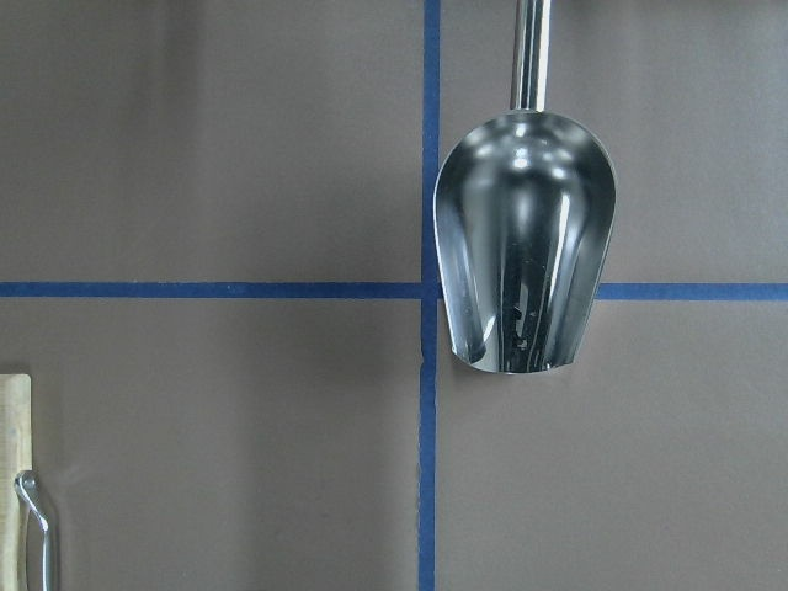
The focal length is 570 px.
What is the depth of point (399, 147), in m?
0.356
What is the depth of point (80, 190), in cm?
37.3
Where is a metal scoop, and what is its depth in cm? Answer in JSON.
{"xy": [523, 240], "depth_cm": 31.3}
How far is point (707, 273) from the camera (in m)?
0.337
